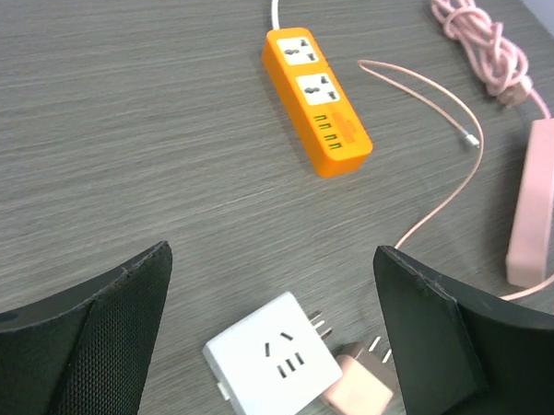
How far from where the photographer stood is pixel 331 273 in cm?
29.7

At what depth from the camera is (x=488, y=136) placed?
0.415 meters

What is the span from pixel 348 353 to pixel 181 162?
20.2 centimetres

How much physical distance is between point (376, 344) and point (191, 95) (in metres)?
0.274

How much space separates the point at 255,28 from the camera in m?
0.403

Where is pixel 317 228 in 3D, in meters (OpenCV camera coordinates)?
(0.035, 0.018, 0.312)

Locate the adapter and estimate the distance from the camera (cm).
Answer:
[279,360], 20.3 cm

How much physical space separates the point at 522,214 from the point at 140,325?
0.349m

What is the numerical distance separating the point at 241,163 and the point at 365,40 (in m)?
0.244

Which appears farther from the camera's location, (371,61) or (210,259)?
(371,61)

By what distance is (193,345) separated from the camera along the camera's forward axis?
25.1 centimetres

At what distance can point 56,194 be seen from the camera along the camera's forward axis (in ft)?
0.901

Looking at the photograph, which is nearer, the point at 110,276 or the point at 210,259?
the point at 110,276

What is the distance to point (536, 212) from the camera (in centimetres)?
32.7

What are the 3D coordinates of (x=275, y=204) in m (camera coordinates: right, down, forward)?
(-0.001, -0.002, 0.313)

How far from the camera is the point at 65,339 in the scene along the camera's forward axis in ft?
0.242

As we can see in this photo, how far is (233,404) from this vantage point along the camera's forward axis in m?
0.217

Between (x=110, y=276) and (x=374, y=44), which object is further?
(x=374, y=44)
